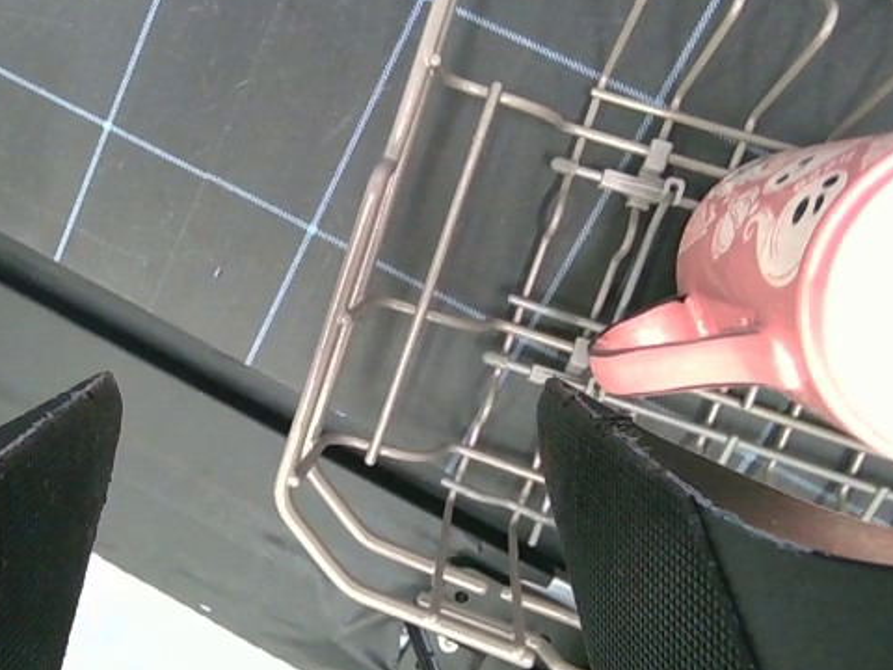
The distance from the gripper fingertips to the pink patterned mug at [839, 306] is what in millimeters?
Looks like 123 millimeters.
